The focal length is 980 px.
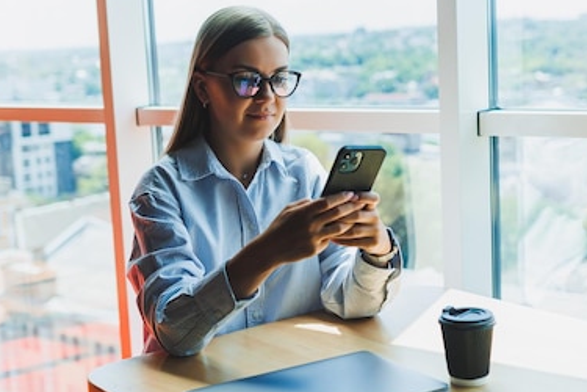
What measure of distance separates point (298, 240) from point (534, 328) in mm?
429

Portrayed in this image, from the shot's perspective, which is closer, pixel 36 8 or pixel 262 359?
pixel 262 359

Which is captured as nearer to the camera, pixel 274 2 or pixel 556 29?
pixel 556 29

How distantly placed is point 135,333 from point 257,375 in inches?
65.0

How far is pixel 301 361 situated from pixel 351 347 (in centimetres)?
10

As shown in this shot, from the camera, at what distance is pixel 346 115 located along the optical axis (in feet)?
8.36

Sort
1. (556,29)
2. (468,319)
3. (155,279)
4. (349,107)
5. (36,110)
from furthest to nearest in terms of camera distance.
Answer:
1. (36,110)
2. (349,107)
3. (556,29)
4. (155,279)
5. (468,319)

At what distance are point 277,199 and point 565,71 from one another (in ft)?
2.51

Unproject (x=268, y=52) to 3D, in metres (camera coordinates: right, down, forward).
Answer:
(-0.05, -0.27, 1.81)

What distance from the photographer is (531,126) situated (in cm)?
219

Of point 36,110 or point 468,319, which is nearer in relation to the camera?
point 468,319

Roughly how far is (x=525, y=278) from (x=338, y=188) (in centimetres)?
97

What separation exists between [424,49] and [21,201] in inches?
73.0

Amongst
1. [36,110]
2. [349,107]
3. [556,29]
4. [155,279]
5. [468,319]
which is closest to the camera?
[468,319]

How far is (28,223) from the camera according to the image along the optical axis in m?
3.64

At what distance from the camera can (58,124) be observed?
339 centimetres

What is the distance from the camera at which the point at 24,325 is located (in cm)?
370

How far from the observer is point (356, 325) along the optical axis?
1694mm

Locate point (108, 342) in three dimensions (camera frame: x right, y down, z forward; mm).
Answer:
(-634, 502, 3383)

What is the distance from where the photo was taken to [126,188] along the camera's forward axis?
3.00 metres

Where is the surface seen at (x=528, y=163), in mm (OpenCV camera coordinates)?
(552, -75, 2283)

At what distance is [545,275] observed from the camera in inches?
91.1

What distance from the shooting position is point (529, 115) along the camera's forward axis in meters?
2.19
